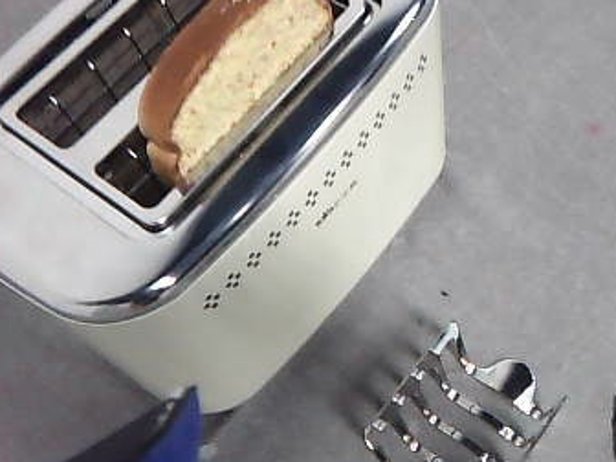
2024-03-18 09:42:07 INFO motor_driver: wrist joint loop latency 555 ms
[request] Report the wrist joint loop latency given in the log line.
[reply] 555 ms
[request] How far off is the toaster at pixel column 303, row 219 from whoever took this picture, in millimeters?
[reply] 403 mm
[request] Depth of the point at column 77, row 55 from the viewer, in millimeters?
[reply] 421 mm
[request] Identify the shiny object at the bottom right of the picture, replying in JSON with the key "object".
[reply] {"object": "metal rack"}
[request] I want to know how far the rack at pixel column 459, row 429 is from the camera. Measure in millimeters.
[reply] 478 mm
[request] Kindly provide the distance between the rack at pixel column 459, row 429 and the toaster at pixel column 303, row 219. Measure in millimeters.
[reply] 169 mm
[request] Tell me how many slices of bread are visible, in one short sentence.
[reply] There is one slice of bread visible.
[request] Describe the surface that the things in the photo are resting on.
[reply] They are resting on a plain grey surface.
